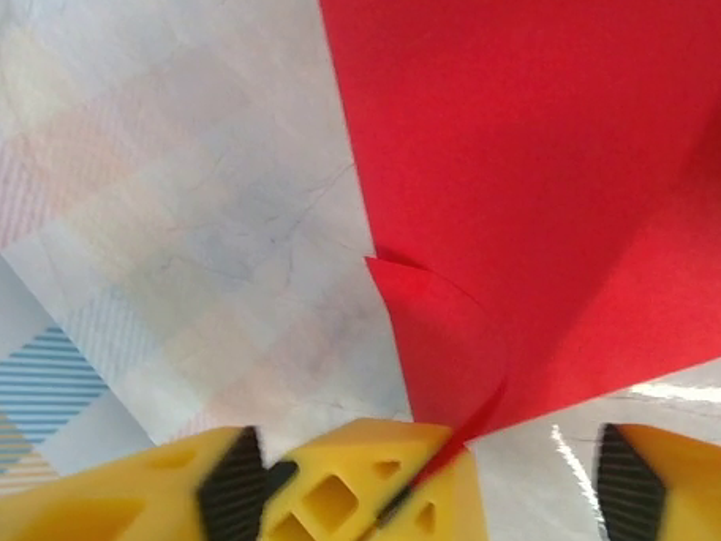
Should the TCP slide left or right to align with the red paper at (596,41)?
To center on the red paper at (596,41), the arm must translate right.

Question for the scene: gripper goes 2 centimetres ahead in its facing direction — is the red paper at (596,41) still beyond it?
Yep

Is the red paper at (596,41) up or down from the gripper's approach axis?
To aim directly at the red paper at (596,41), the end effector must shift, in its own frame, up.

